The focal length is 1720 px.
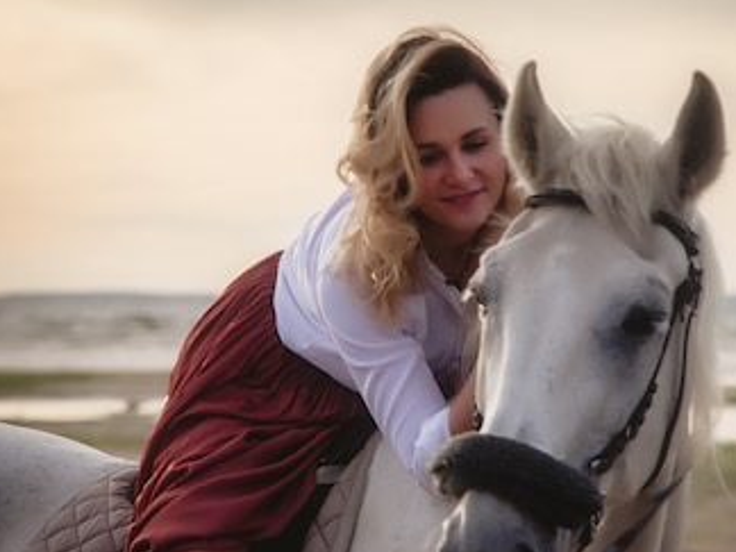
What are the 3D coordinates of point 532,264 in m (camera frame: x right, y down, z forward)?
(0.28, -0.02, 2.91)

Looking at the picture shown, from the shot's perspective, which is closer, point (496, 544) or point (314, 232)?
point (496, 544)

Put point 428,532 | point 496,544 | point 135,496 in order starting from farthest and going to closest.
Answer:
point 135,496
point 428,532
point 496,544

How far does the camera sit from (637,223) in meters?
2.96

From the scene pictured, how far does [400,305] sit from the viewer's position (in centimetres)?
340

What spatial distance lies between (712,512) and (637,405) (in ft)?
41.9

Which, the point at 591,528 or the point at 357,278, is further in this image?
the point at 357,278

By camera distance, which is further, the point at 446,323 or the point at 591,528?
the point at 446,323

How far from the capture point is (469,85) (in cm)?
355

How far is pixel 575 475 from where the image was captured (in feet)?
8.83

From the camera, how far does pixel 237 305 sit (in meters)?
3.76

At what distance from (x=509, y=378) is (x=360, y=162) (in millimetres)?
877

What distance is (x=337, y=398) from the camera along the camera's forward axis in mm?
3647

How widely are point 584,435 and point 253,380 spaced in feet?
3.53

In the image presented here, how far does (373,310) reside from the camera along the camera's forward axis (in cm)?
338

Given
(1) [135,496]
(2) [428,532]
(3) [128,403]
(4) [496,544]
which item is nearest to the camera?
(4) [496,544]

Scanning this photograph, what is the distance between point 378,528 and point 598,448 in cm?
72

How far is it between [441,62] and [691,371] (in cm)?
93

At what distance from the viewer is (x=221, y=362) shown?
3.69 m

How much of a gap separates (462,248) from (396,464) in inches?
19.4

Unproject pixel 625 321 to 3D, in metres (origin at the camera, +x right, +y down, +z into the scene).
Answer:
(0.43, 0.08, 2.83)

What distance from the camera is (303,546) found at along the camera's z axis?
3.51 metres

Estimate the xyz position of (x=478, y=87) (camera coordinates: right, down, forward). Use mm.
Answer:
(229, -392, 3567)
